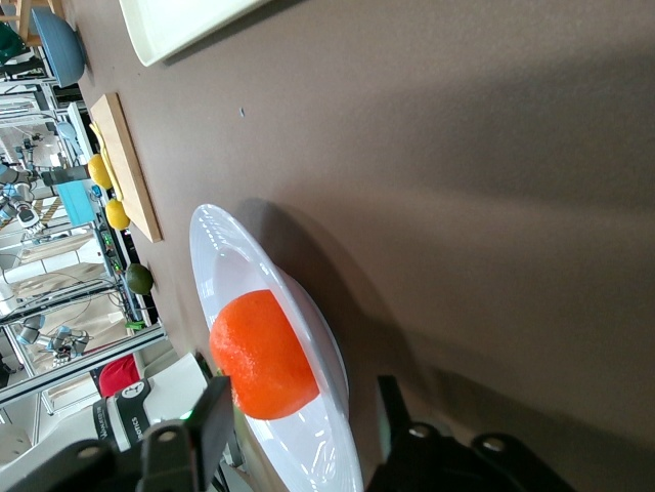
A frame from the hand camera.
the spot at pixel (553, 201) z-depth:
0.100m
farther object (the spot at pixel (550, 301) | the spot at pixel (336, 24)):
the spot at pixel (336, 24)
distance camera to the spot at pixel (625, 345):
0.096m
